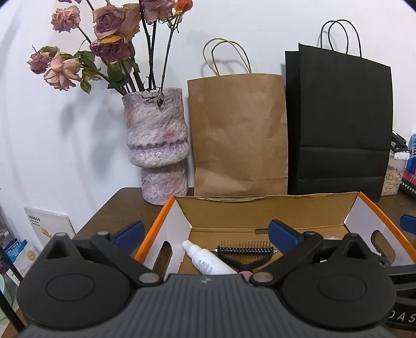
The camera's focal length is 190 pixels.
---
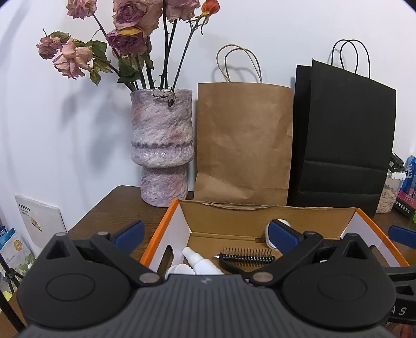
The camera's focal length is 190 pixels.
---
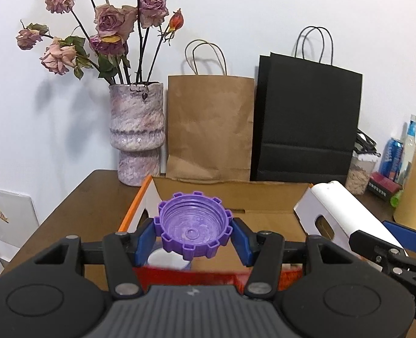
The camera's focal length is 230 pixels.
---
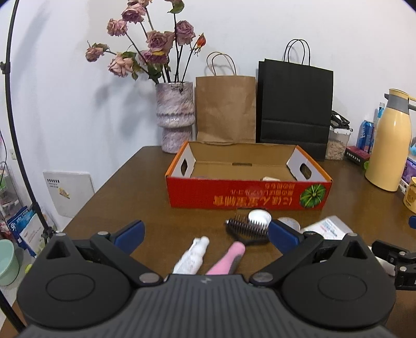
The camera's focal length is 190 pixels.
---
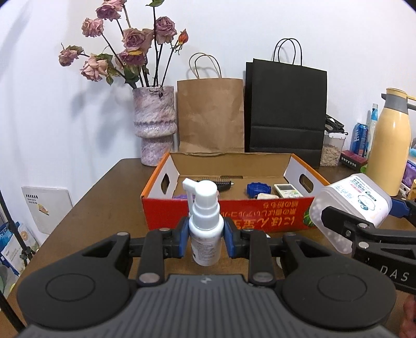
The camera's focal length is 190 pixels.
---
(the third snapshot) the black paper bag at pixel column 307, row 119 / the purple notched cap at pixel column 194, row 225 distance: 41.6 centimeters
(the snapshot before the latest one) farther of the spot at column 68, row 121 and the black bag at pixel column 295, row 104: The spot at column 68, row 121
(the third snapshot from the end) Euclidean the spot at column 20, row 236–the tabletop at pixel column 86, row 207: 72.8 centimeters
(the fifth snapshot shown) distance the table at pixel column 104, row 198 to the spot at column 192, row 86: 40.5 centimeters
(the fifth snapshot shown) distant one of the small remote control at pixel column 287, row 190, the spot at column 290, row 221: The small remote control at pixel column 287, row 190
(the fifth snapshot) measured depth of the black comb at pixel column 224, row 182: 44.0 centimeters
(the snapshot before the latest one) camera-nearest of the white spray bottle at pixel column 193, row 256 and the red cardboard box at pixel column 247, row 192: The white spray bottle
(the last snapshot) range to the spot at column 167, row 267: 23.7 centimeters
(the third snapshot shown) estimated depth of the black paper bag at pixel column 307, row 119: 46.4 centimeters
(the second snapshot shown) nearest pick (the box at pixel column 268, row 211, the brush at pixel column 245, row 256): The brush
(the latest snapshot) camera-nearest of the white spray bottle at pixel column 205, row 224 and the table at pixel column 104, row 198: The white spray bottle
